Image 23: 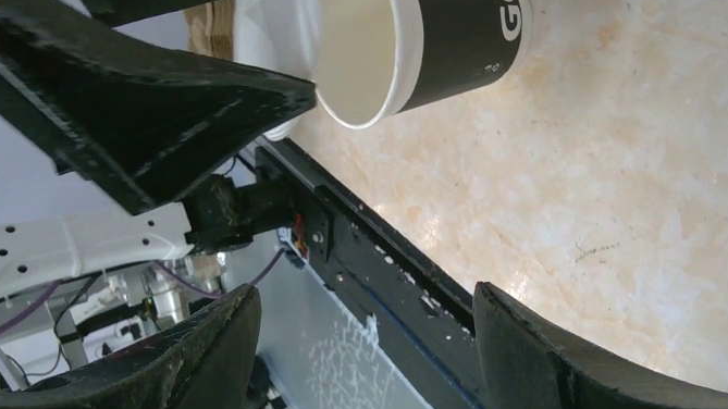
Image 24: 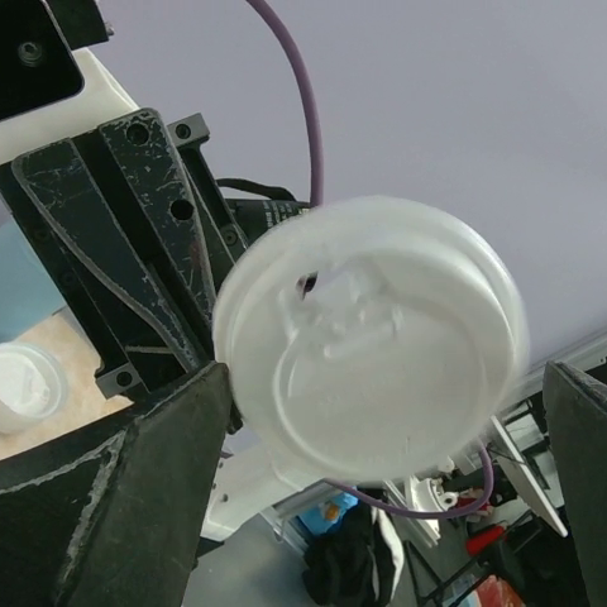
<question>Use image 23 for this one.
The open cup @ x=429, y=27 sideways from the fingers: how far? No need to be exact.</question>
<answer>Probably 3 centimeters to the right.</answer>
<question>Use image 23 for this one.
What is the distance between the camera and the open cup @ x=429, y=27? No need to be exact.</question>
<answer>Close to 21 centimeters.</answer>
